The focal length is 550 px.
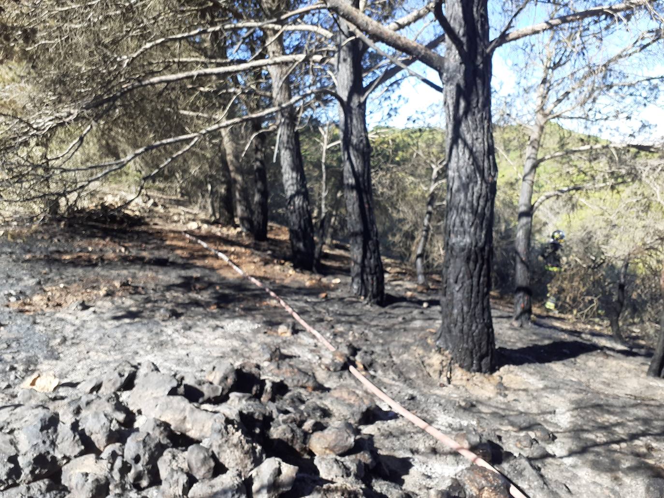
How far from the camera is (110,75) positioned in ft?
24.0

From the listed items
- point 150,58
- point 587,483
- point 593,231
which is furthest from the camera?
point 593,231

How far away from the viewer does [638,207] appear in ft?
29.1

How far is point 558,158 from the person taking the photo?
9570mm

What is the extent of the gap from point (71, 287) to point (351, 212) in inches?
155

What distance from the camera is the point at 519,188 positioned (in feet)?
51.9

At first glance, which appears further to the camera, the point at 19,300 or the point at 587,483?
the point at 19,300

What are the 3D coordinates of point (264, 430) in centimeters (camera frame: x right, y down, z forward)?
(-48, 130, 389)

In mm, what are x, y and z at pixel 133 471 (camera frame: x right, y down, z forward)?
(-1125, 1264, 3096)

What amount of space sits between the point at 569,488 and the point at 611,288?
11.7 metres

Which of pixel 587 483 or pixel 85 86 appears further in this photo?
pixel 85 86

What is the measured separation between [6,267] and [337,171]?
37.6 ft

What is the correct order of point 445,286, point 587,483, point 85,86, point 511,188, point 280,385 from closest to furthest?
1. point 587,483
2. point 280,385
3. point 445,286
4. point 85,86
5. point 511,188

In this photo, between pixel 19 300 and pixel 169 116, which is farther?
pixel 169 116

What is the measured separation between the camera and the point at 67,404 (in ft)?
12.0

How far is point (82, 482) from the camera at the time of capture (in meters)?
2.90

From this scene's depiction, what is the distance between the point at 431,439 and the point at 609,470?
1356 mm

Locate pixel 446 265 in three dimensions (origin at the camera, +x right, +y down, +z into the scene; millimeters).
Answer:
(1259, 186, 5988)

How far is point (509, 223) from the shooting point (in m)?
17.4

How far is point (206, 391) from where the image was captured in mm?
4160

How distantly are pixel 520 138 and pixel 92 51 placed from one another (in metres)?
7.23

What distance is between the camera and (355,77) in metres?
7.87

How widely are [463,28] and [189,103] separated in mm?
5913
